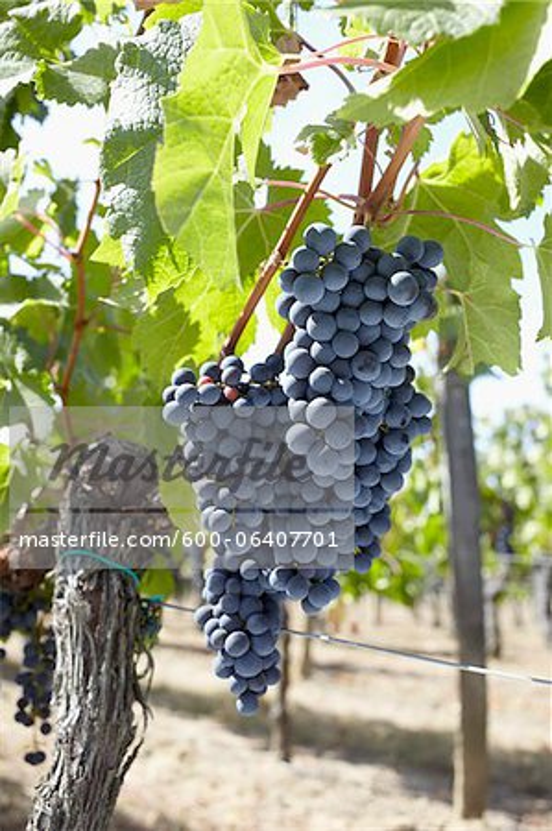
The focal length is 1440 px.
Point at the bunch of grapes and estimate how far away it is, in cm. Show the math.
Pixel: (359, 362)
Edges: (355, 226), (362, 569)
Size in the image = √((362 - 355)² + (569 - 226)²) = 343 px
Physical size ≈ 14.6 cm
Depth = focal length × physical size / size in the image = 1440 × 14.6 / 343 = 61.3 cm
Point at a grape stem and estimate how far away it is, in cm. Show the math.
Pixel: (80, 296)
Edges: (65, 405), (96, 180)
Size in the image = √((96 - 65)² + (405 - 180)²) = 227 px
Physical size ≈ 14.1 cm
Depth = focal length × physical size / size in the image = 1440 × 14.1 / 227 = 89.4 cm
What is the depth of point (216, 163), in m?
0.575
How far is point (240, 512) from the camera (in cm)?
66.2
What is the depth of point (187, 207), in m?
0.567
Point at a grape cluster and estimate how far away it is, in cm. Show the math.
Pixel: (318, 427)
Edges: (237, 704), (370, 239)
Size in the image = √((370 - 237)² + (704 - 239)²) = 484 px
Physical size ≈ 21.5 cm
Depth = focal length × physical size / size in the image = 1440 × 21.5 / 484 = 64.0 cm
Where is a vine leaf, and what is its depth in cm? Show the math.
Pixel: (139, 139)
Edges: (130, 264), (161, 21)
Size in the image = √((161 - 130)² + (264 - 21)²) = 245 px
Physical size ≈ 10.6 cm
Depth = focal length × physical size / size in the image = 1440 × 10.6 / 245 = 62.3 cm
